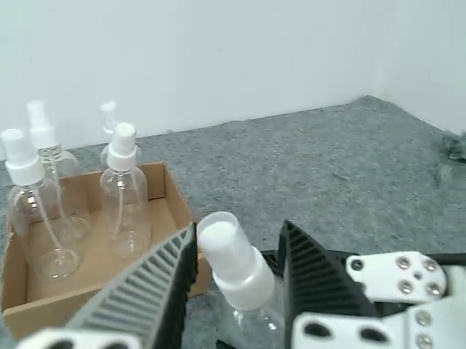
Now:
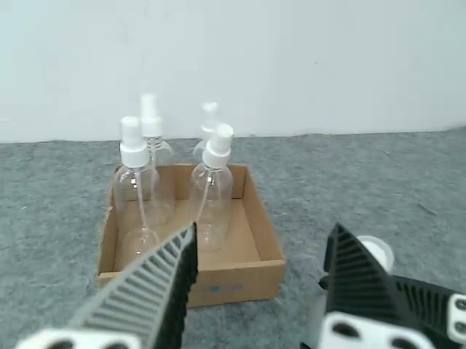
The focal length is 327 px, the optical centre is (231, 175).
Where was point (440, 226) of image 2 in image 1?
[353, 190]
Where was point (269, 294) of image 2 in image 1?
[203, 288]
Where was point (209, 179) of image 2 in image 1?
[119, 183]
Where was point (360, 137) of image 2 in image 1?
[275, 118]
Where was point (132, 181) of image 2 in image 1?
[30, 200]
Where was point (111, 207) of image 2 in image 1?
[11, 233]
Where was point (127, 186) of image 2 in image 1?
[26, 207]
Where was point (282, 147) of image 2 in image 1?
[201, 138]
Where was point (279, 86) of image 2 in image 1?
[187, 77]
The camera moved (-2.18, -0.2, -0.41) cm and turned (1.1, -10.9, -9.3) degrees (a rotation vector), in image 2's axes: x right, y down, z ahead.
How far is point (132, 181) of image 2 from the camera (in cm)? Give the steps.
In image 1: (30, 200)
Lens distortion: small
With the camera's turn undone = (30, 200) rotated by (-1.1, 10.9, 9.3) degrees = (106, 179)
Disparity in x = 106 - 132 = -26 px
Pixels from centre = 106 - 231 = -125 px
Depth = (focal length * move right - pixels from centre * move ahead) / disparity = (327 * (-2.18) - (-125) * (-0.41)) / (-26) = (-712.86 - 51.25) / (-26) = -764.11 / (-26) = 29.4 cm
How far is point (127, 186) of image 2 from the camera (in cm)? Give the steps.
In image 1: (26, 207)
Lens distortion: small
With the camera's turn undone = (26, 207) rotated by (-1.1, 10.9, 9.3) degrees = (101, 184)
Disparity in x = 101 - 127 = -26 px
Pixels from centre = 101 - 231 = -130 px
Depth = (focal length * move right - pixels from centre * move ahead) / disparity = (327 * (-2.18) - (-130) * (-0.41)) / (-26) = (-712.86 - 53.3) / (-26) = -766.16 / (-26) = 29.5 cm
